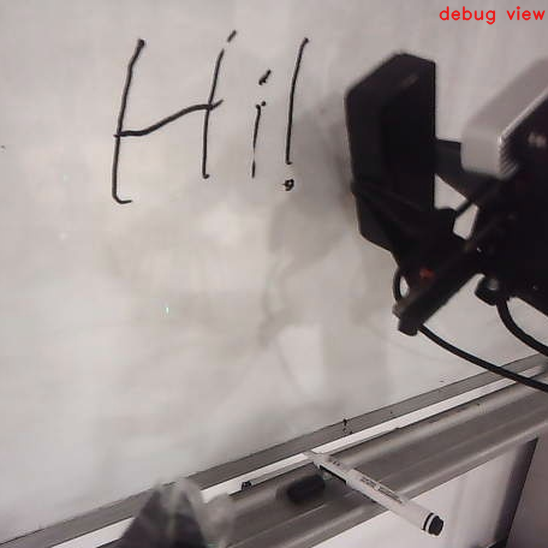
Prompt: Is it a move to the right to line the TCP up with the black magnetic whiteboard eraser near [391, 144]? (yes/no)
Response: yes

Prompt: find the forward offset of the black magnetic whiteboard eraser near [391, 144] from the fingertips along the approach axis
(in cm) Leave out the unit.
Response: 24.3

